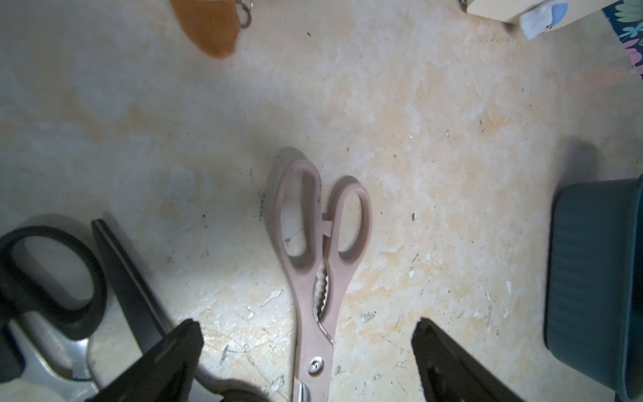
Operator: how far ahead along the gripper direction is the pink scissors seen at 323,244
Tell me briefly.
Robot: Around 63 mm forward.
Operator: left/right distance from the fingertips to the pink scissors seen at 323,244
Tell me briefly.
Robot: Best guess: 7 mm to the right.
